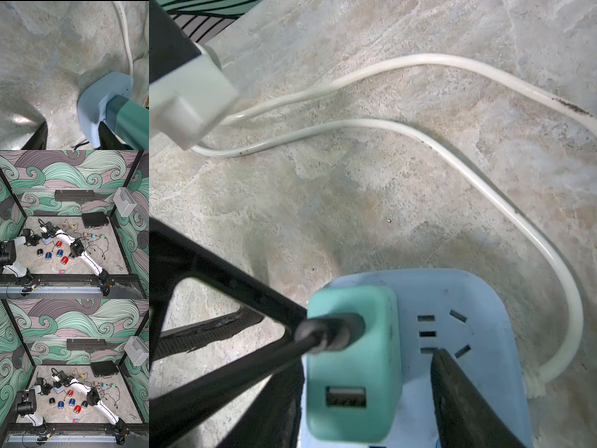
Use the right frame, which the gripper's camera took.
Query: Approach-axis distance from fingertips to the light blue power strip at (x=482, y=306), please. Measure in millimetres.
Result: Estimated 21 millimetres.
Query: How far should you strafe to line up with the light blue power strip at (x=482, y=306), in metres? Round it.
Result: Looks like 0.05 metres to the right.
